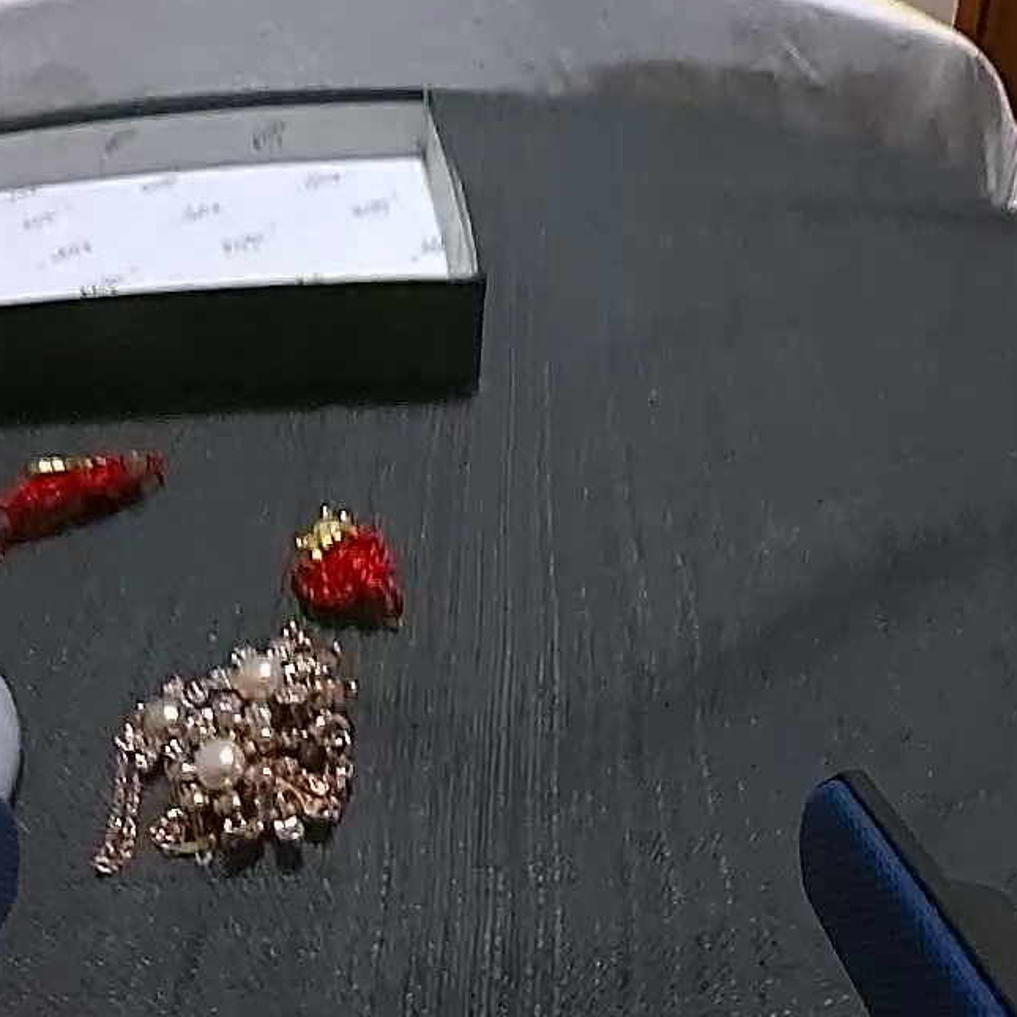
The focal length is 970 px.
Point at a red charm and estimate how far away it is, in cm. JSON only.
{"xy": [338, 565], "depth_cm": 21.0}
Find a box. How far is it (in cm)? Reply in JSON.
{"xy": [207, 259], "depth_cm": 35.3}
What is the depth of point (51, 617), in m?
0.212
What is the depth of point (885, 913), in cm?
8.5
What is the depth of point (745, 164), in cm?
45.2
